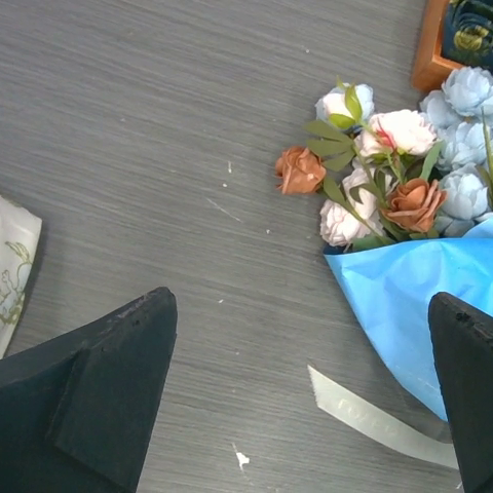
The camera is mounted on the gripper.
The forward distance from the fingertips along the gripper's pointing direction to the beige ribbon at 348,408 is 0.06 meters.
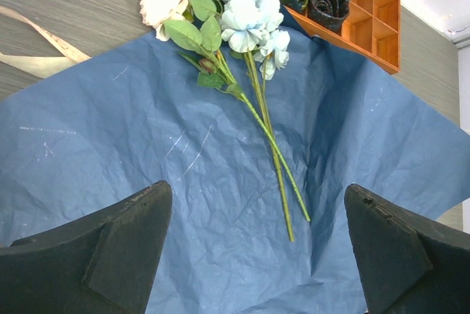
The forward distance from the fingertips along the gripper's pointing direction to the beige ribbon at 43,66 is 0.19 meters.
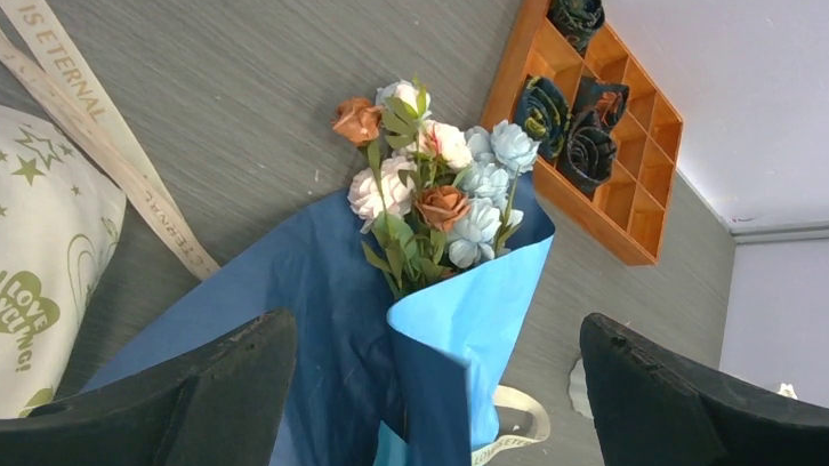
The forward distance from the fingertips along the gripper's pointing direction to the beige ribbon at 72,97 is 0.21 meters.
